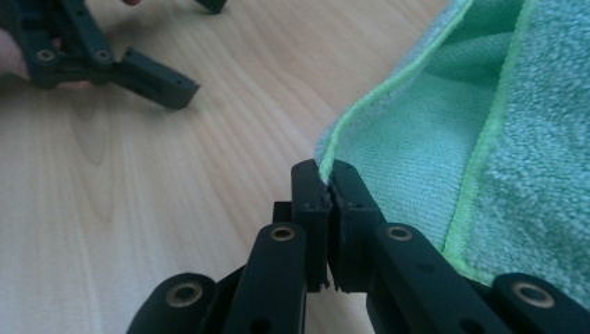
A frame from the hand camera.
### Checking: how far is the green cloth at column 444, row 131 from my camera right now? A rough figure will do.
Estimated at 15 centimeters.

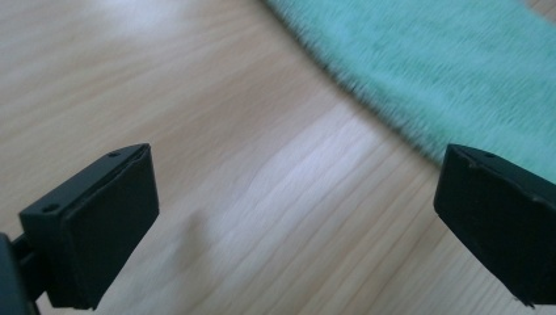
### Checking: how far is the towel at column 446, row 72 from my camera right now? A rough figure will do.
Estimated at 16 centimeters.

